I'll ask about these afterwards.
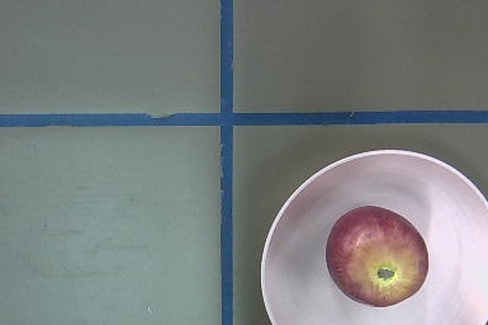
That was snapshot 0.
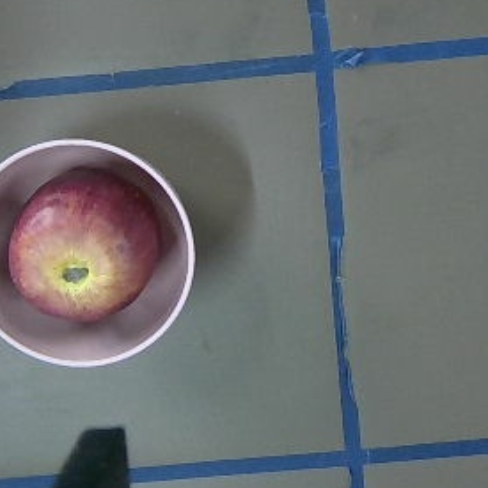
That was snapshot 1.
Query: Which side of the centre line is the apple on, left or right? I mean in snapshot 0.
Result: right
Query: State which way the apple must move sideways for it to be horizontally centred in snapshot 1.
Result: right
